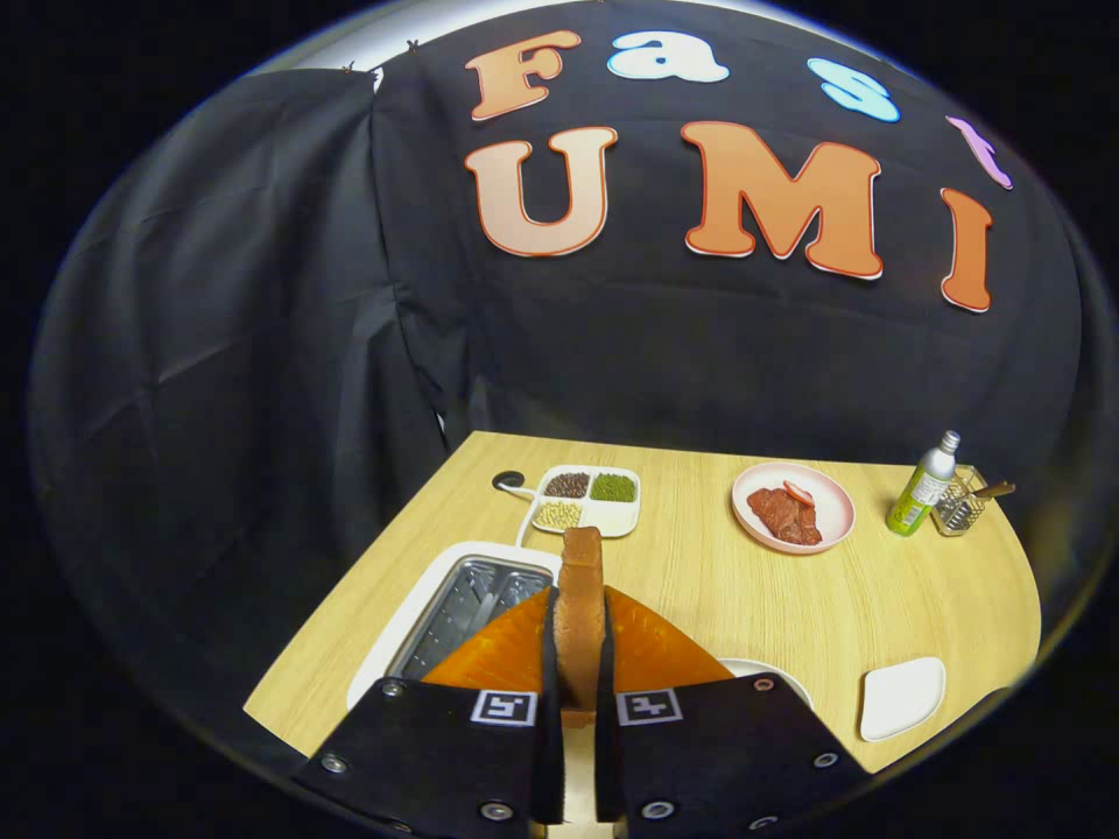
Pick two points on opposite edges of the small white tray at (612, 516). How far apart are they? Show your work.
Physical span ≈ 15.3 cm
Edges: (536, 496), (640, 504)
Span in the image = √((640 − 536)² + (504 − 496)²) = 104 px
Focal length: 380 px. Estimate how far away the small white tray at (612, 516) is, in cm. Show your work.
Depth = focal length × physical span ÷ span in the image = 380 × 15.3 ÷ 104 = 55.9 cm
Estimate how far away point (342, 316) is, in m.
0.685
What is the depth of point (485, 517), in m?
0.544
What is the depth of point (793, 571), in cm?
41.6
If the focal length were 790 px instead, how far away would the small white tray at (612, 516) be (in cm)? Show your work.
Depth = focal length × physical span ÷ span in the image = 790 × 15.3 ÷ 104 = 116.2 cm
